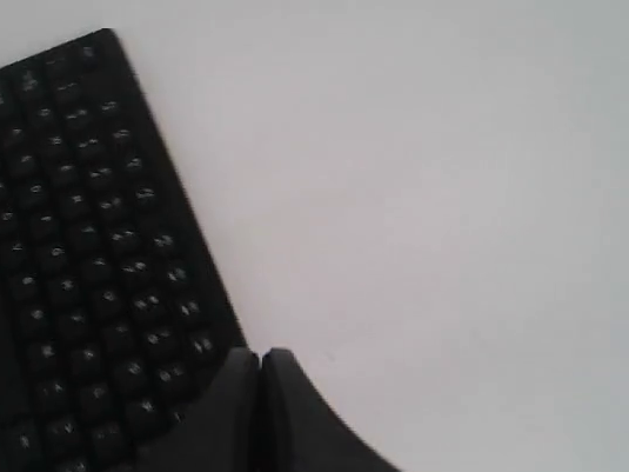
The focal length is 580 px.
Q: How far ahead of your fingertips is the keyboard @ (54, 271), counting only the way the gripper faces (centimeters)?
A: Still 17.8 cm.
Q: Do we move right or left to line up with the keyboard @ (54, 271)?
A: From what I can see, left.
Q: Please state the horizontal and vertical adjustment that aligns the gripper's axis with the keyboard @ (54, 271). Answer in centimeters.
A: It's 10.1 cm left and 3.6 cm down.
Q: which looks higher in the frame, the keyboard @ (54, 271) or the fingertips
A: The keyboard @ (54, 271) is higher in the frame.
